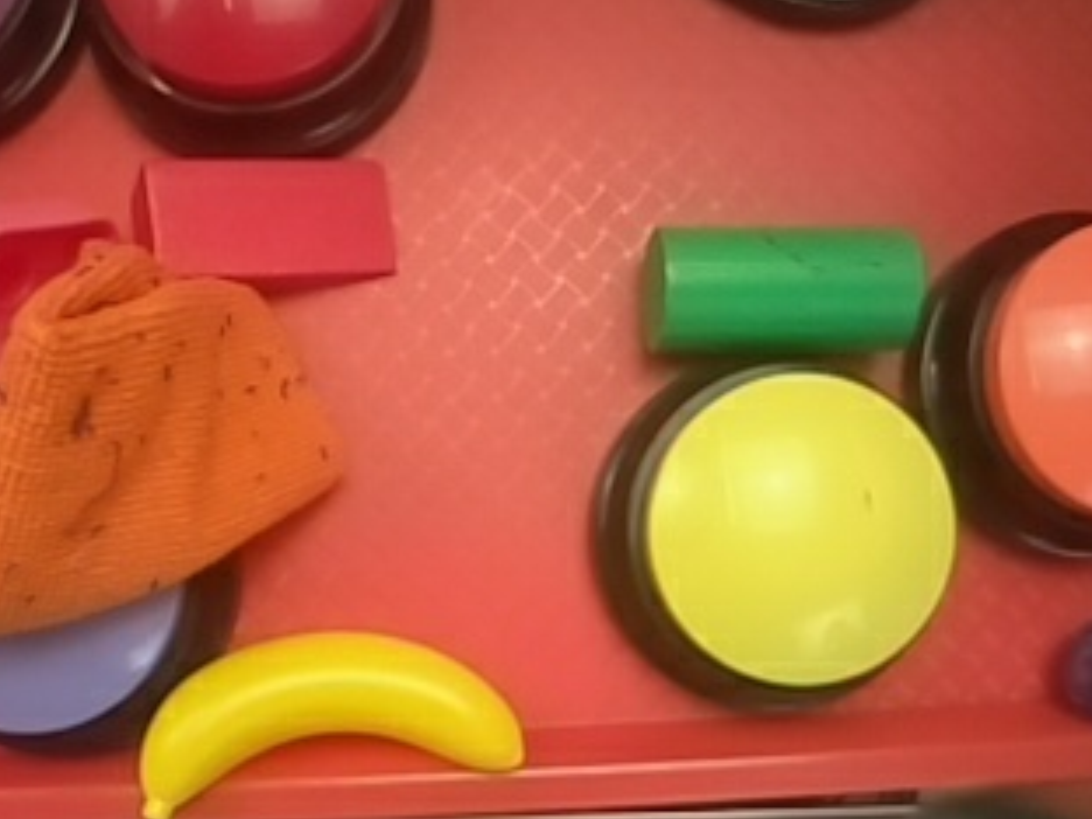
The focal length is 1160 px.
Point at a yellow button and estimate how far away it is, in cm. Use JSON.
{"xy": [799, 519], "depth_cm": 25.1}
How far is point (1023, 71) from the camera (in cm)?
29.4
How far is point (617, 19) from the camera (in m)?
0.29
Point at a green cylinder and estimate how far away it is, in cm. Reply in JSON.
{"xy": [792, 288], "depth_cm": 26.1}
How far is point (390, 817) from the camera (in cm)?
27.1
